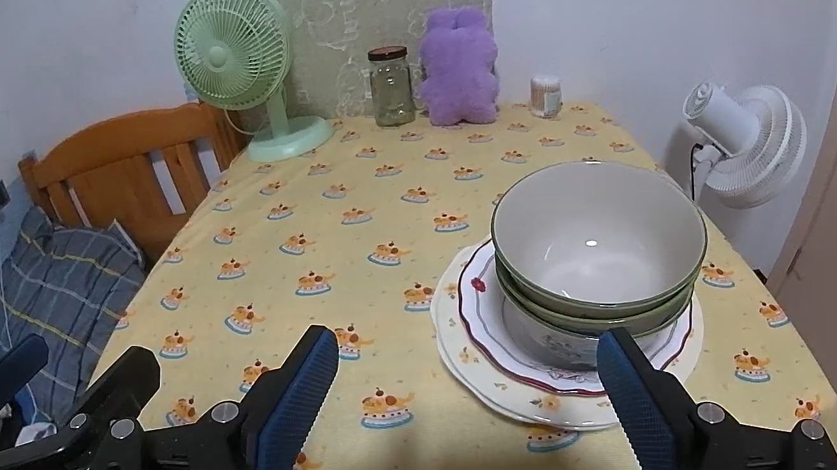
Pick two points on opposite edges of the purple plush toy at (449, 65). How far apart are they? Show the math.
True size ≈ 12.5 cm
Edges: (423, 67), (494, 64)
Size in pixels = √((494 − 423)² + (67 − 64)²) = 71 px
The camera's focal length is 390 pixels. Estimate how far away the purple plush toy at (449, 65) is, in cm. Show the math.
Depth = focal length × true size ÷ size in pixels = 390 × 12.5 ÷ 71 = 68.7 cm
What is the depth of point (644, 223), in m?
0.244
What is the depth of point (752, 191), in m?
0.618
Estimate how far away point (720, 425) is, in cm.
6.4
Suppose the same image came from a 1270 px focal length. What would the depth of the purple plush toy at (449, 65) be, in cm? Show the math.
Depth = focal length × true size ÷ size in pixels = 1270 × 12.5 ÷ 71 = 223.6 cm
